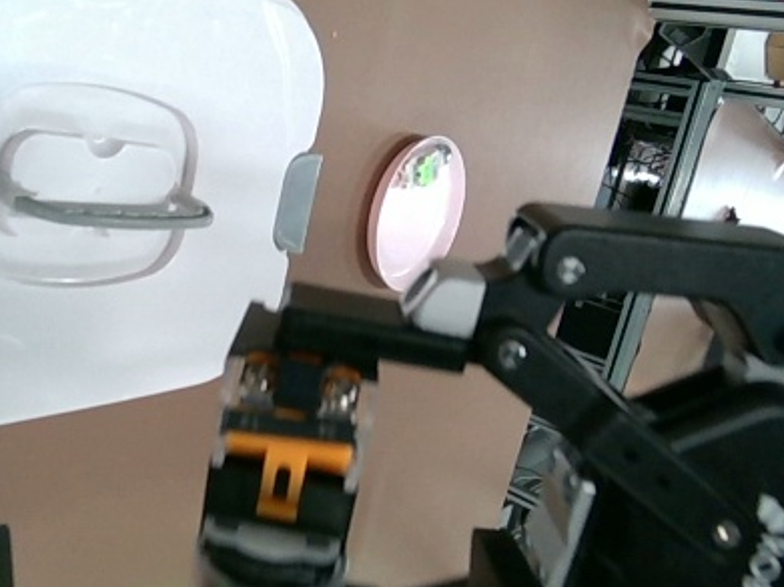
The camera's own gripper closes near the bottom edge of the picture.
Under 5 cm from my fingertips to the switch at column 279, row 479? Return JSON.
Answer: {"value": true}
